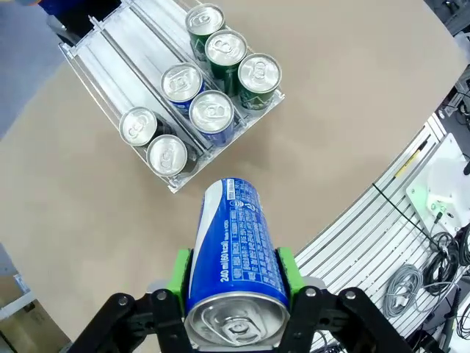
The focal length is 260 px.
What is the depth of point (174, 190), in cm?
43.5
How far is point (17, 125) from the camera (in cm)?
43.9
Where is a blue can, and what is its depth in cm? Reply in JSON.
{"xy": [211, 109], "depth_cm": 29.7}
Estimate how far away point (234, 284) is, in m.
0.100
